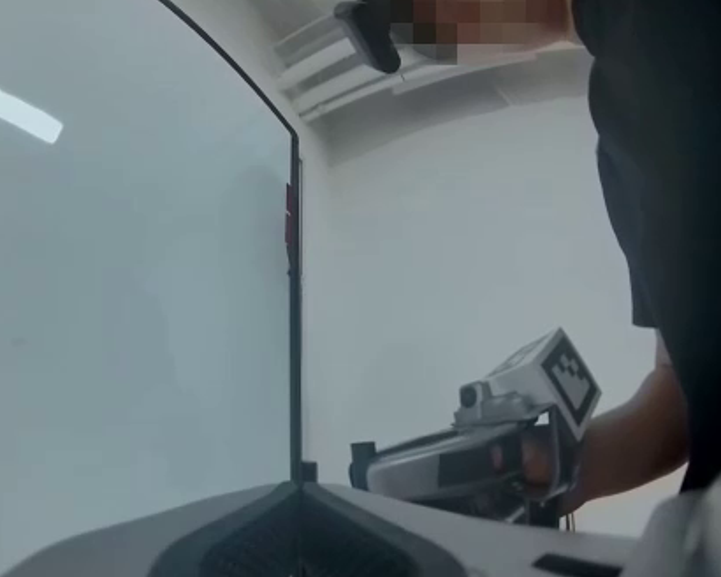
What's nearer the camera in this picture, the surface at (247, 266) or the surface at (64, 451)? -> the surface at (64, 451)
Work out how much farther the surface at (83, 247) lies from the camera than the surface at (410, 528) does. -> 63 mm
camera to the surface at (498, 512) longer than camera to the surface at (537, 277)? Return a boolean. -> false
